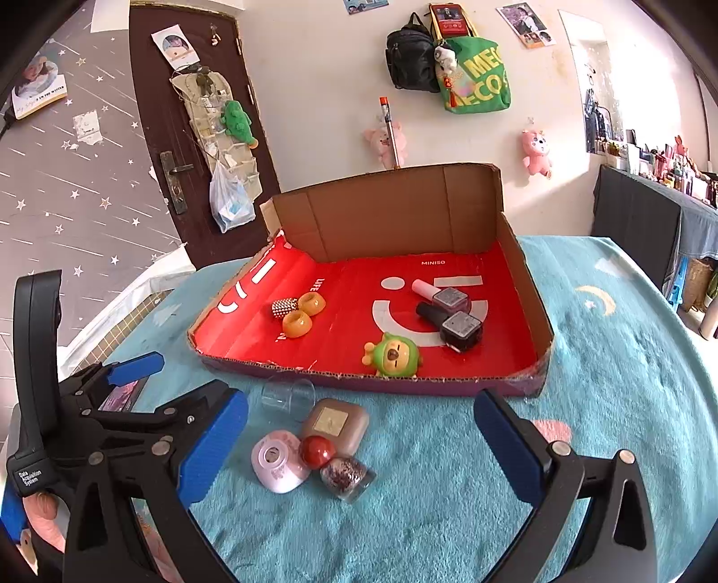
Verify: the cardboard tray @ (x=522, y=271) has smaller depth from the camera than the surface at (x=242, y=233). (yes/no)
Yes.

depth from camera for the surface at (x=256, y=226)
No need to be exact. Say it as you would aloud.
One hundred twenty-nine centimetres.

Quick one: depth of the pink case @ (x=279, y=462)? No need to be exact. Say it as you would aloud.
Eighteen centimetres.

